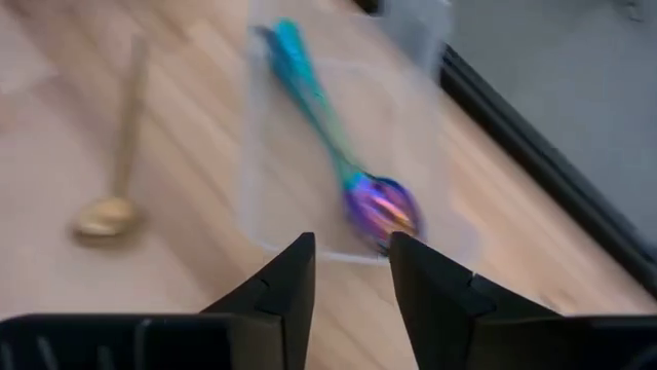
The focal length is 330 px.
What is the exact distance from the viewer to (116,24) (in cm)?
27.1

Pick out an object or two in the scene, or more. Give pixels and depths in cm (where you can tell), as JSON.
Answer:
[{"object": "clear plastic tub", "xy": [309, 154]}, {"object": "teal handle", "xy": [334, 154], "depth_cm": 27.9}]

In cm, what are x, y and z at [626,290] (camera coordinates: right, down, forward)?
(27.6, 9.6, 30.5)

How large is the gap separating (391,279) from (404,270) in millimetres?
173

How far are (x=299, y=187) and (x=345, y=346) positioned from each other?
12.1 centimetres

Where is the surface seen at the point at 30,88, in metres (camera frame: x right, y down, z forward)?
(-0.215, -0.070, 0.240)

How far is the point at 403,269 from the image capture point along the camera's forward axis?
94 mm

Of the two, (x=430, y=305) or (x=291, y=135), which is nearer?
(x=430, y=305)

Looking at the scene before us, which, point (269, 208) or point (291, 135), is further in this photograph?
point (291, 135)

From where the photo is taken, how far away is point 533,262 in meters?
0.291

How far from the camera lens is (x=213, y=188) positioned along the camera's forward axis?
248mm

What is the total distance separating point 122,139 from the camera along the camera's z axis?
0.800 feet

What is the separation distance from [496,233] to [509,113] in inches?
4.70

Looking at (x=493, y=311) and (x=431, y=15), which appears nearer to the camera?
(x=493, y=311)

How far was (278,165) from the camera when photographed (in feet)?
0.869

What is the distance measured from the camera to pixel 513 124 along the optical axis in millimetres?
316

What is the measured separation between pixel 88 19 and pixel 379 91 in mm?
249

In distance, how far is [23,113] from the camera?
0.234m
